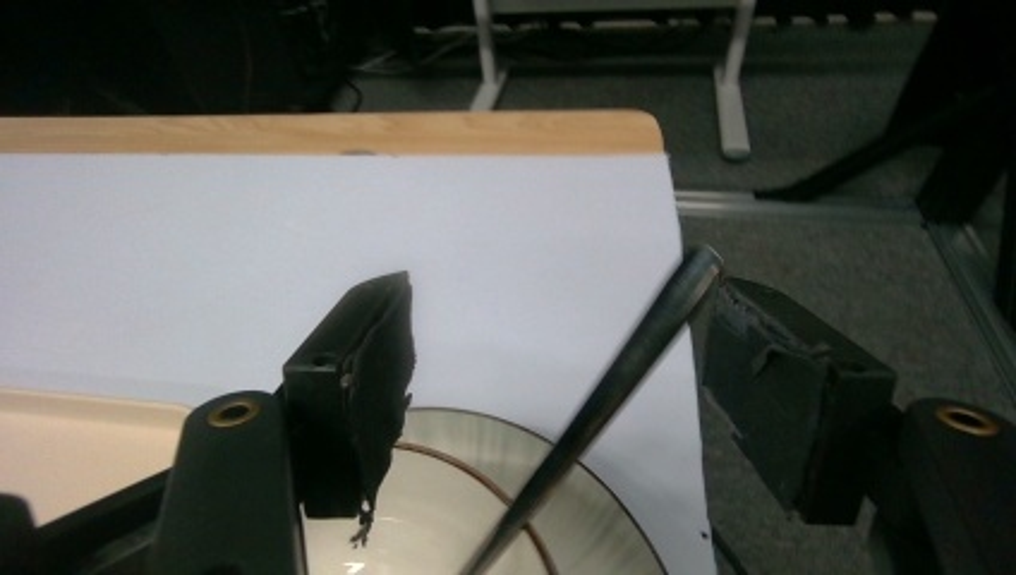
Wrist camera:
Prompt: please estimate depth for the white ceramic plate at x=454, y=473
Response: About 147 mm

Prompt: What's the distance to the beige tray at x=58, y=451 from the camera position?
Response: About 244 mm

